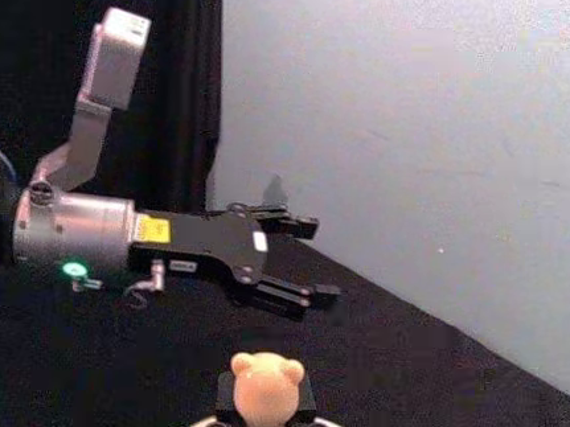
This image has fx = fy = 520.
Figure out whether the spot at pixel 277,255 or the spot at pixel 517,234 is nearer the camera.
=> the spot at pixel 517,234
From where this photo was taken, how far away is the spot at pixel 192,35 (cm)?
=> 91.3 cm
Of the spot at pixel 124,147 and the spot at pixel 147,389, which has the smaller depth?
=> the spot at pixel 147,389
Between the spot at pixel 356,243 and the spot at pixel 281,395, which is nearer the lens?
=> the spot at pixel 281,395
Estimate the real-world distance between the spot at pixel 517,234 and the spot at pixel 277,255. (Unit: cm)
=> 31.8 cm
